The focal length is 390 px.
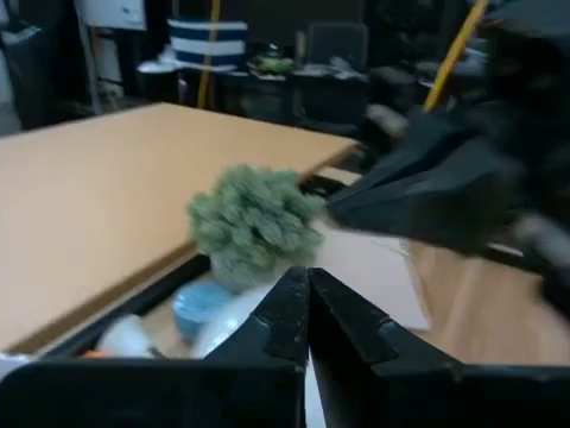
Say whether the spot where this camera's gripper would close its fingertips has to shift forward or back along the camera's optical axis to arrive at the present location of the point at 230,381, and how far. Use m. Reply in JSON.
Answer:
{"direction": "back", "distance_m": 0.076}

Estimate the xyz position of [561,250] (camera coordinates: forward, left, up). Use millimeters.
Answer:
(170, -117, -15)

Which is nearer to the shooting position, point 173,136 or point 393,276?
point 393,276

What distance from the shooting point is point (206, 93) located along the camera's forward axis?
7.628ft

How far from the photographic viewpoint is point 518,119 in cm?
19.1

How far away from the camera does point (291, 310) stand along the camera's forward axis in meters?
0.076

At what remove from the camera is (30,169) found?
748 mm

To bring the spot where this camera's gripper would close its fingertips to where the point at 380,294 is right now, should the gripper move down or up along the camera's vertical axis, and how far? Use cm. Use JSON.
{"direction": "down", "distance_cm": 7.2}

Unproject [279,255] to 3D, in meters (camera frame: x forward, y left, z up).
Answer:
(0.380, 0.006, -0.040)

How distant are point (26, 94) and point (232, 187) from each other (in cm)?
151.3

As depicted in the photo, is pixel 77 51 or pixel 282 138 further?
pixel 77 51

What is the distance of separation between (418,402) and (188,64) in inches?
98.08

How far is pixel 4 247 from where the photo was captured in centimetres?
50.2

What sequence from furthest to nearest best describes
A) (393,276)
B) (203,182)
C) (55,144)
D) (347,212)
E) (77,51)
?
(77,51)
(55,144)
(203,182)
(393,276)
(347,212)

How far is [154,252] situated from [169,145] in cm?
47.2

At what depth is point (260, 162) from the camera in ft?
2.774

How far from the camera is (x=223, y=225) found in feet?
1.236

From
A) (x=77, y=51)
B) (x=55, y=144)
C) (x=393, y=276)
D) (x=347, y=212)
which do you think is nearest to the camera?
(x=347, y=212)

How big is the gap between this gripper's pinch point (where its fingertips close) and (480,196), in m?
0.114

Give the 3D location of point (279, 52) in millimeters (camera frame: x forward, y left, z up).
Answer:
(2700, 43, 1127)

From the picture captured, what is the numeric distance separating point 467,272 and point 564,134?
1.173 feet

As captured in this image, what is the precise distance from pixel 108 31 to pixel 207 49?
2509 millimetres

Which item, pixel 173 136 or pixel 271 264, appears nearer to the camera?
pixel 271 264

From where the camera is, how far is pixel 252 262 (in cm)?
37.0

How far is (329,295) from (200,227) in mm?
318

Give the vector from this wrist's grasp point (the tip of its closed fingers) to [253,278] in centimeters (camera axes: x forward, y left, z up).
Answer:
(27.4, 3.5, -4.5)

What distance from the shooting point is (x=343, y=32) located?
2524 mm
